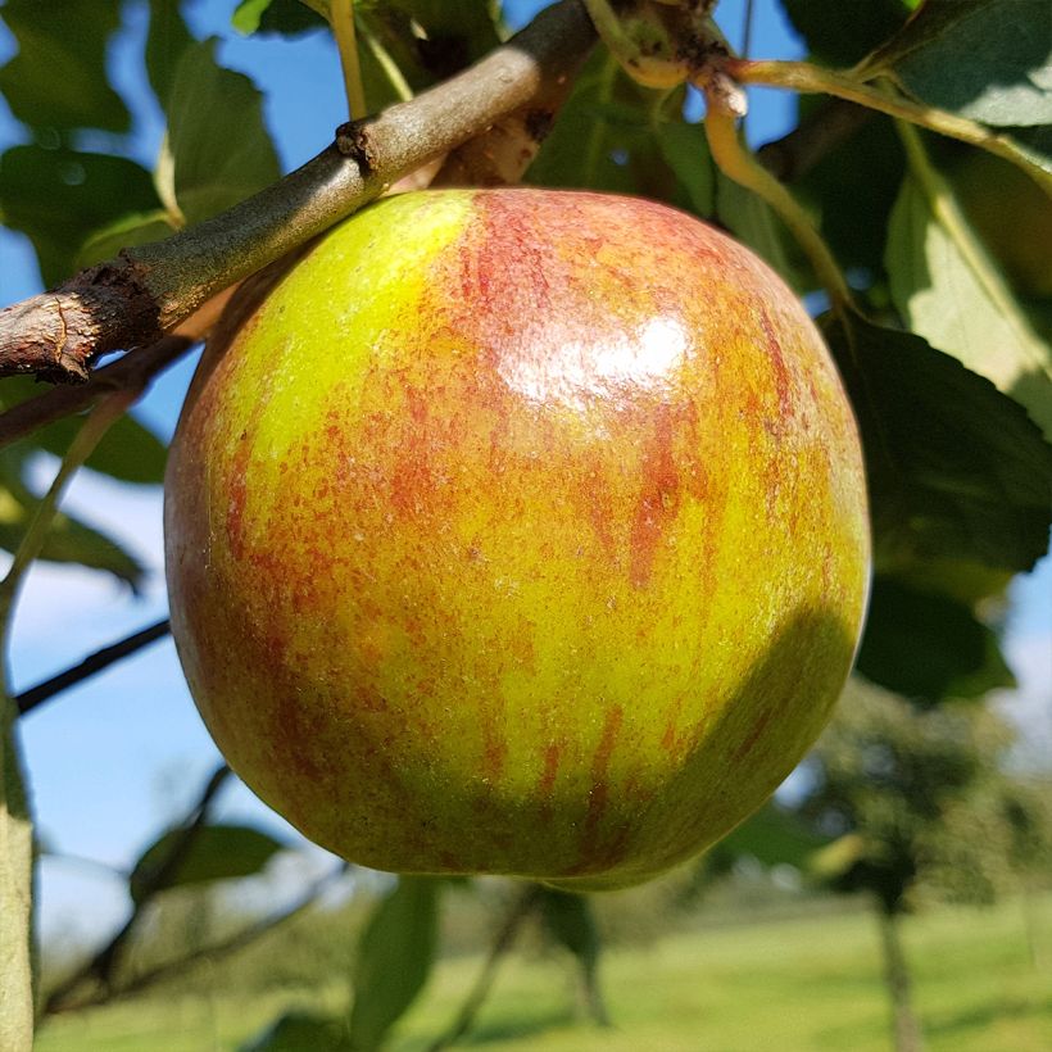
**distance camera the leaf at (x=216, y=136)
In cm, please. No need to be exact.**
about 28 centimetres

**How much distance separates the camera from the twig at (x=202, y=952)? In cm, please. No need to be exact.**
about 39 centimetres

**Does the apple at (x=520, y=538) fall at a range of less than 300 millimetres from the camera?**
yes

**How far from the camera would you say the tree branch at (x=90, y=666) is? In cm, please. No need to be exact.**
about 28 centimetres

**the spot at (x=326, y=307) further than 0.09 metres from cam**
yes

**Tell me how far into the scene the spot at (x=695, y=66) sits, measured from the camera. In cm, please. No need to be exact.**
about 24 centimetres

